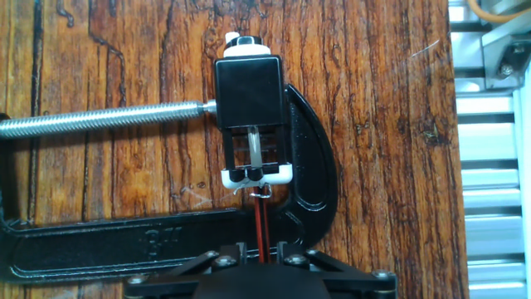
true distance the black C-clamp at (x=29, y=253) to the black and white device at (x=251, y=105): 21.4 centimetres
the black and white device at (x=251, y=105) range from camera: 23.2 centimetres
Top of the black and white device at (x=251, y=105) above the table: 9.2 centimetres
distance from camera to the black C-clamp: 29.1 centimetres
